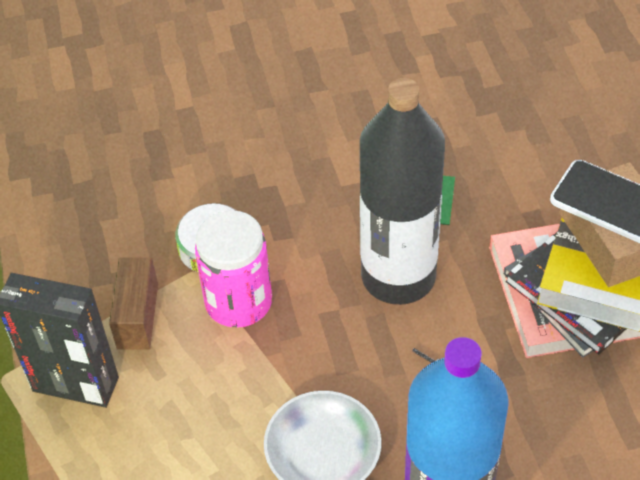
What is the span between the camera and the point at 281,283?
4.885 feet

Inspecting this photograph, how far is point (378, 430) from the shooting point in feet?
4.395

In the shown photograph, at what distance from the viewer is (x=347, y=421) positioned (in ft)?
4.485

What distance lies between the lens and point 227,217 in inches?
54.68

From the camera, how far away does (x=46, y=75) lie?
170.6cm

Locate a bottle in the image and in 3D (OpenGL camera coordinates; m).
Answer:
[455, 417], at (0.116, -0.151, -1.086)

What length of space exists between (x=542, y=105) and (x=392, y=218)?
1.315 ft

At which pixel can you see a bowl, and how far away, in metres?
(322, 438), 1.360 metres

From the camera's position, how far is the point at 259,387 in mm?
1405

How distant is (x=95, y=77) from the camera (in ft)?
5.581

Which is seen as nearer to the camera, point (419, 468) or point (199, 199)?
point (419, 468)

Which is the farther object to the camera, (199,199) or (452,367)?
(199,199)

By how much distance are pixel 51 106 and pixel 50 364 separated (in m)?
0.452

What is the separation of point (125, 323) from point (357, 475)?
304 mm

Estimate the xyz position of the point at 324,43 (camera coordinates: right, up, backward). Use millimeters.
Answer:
(6, 266, -1725)

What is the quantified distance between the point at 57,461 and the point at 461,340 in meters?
0.517

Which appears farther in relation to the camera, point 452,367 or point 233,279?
point 233,279

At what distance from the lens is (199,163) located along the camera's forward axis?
1.604 m

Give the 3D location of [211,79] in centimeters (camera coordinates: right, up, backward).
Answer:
(-14.4, 21.3, -169.2)
